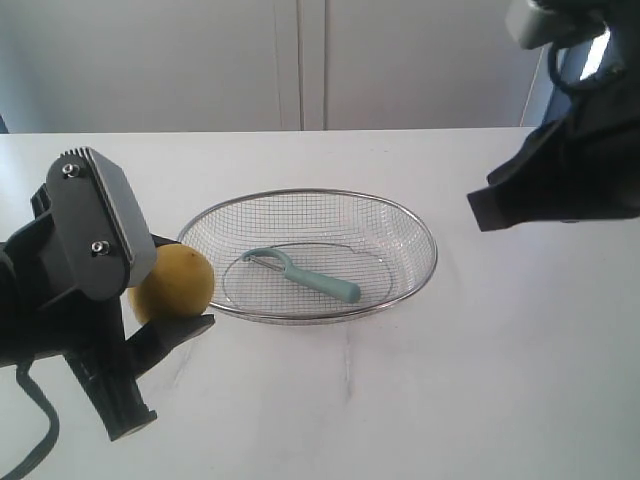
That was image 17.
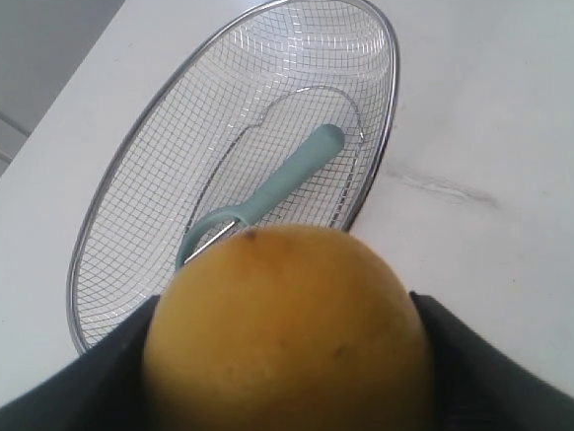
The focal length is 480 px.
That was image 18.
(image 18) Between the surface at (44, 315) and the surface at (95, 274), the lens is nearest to the surface at (95, 274).
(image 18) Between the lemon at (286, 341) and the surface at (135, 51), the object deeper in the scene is the surface at (135, 51).
